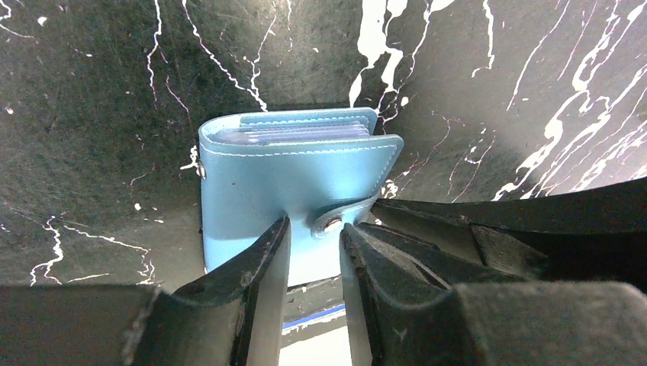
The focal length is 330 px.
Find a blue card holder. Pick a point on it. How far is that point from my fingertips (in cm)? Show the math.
Where the fingertips would meet: at (312, 225), depth ≈ 14.9 cm
Blue card holder: at (310, 178), depth ≈ 13.1 cm
Forward = object depth − fingertip depth = 13.1 − 14.9 = -1.8 cm
Right of the fingertips ≈ 0.0 cm
Down from the fingertips ≈ -2.1 cm
Total distance = √(forward² + right² + down²) = √((-1.8)² + 0.0² + (-2.1)²) = 2.8 cm
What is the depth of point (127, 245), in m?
0.147
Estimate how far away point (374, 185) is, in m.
0.149
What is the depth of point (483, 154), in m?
0.199
